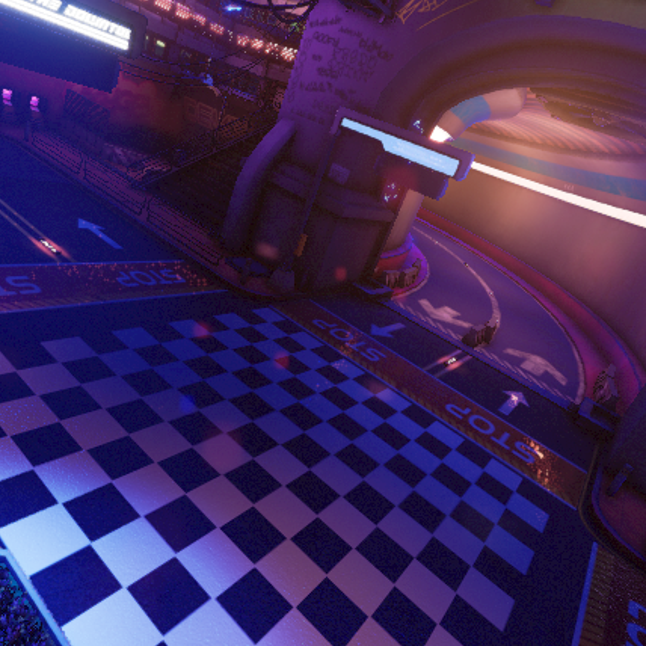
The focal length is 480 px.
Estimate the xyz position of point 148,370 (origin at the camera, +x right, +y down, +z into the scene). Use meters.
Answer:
(-4.29, 1.15, 11.81)

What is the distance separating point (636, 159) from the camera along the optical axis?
98.5 ft

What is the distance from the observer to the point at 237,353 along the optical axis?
46.3 feet

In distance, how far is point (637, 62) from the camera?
15925mm

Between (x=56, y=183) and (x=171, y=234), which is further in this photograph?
(x=56, y=183)

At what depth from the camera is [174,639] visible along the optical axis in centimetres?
661

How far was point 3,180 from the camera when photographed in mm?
20137

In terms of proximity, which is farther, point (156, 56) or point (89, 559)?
point (156, 56)

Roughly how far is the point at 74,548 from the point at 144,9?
36.7 meters

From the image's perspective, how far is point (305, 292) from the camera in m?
20.4

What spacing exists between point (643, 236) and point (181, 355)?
3196cm

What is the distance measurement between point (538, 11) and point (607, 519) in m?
15.1

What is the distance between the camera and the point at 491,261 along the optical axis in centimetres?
4821

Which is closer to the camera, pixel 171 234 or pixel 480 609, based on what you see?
pixel 480 609

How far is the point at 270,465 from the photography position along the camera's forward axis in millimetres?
10363

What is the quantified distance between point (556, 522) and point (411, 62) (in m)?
15.8

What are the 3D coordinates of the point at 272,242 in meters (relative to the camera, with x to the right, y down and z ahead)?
(-2.31, -3.67, 21.66)

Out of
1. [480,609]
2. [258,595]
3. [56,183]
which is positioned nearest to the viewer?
[258,595]

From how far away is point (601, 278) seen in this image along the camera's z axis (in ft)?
116

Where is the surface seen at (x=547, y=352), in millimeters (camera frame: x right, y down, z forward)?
(11959, 1538, 26098)

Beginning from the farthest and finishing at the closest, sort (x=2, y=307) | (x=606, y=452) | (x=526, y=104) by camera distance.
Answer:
1. (x=526, y=104)
2. (x=606, y=452)
3. (x=2, y=307)

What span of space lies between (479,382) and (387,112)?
1131 centimetres

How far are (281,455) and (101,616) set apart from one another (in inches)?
190
